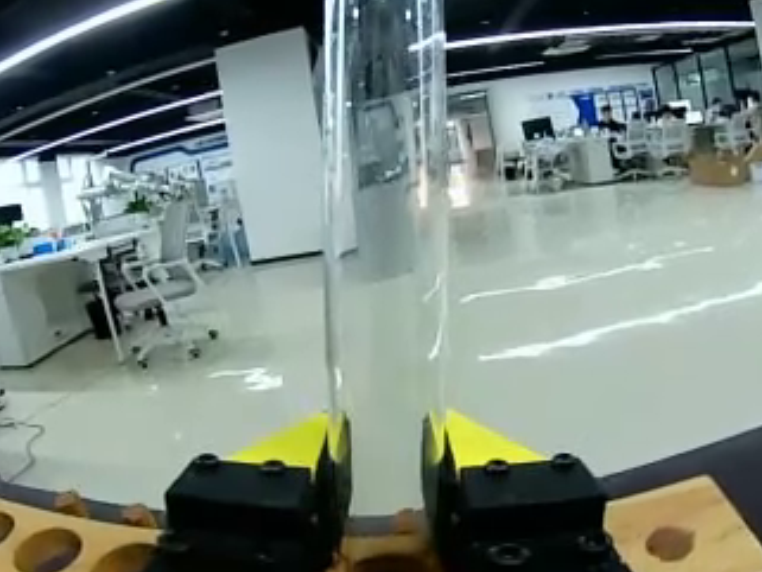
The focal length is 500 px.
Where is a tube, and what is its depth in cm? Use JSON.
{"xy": [388, 86], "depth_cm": 8.1}
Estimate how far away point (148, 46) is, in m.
4.36
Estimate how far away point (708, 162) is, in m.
5.21
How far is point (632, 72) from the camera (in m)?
5.48
